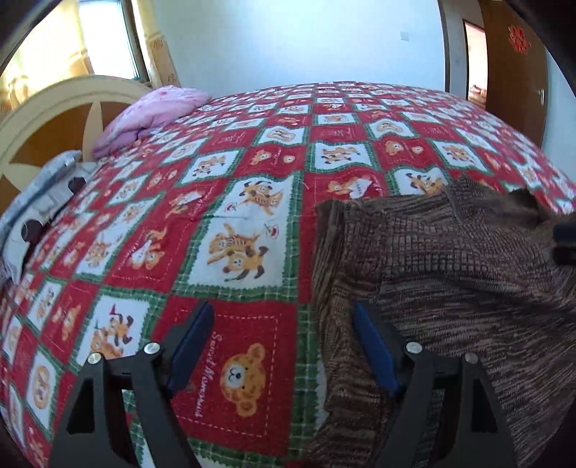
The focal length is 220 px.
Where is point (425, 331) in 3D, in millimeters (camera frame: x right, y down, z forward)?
(77, 46, 94)

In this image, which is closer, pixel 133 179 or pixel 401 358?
pixel 401 358

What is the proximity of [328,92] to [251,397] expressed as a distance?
807 mm

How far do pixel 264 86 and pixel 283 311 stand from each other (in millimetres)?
2082

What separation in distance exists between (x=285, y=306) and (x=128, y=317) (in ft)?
0.399

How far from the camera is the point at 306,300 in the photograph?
0.440 feet

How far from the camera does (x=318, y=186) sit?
0.218m

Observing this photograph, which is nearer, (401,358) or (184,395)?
(401,358)

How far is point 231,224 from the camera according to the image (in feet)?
0.630

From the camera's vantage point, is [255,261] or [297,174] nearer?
[255,261]

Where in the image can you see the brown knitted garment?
(450, 266)

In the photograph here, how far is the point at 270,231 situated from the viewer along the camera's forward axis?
181 mm

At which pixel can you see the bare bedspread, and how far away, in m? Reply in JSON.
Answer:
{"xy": [252, 202], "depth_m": 0.212}

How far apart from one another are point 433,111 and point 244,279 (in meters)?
0.614

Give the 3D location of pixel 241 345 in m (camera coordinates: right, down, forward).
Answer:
(-0.024, 0.059, 0.118)

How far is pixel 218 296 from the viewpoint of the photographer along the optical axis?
0.470 feet

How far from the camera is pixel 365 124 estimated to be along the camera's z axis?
0.337 metres

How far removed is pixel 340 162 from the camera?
246 millimetres

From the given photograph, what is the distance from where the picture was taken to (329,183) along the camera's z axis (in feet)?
0.719
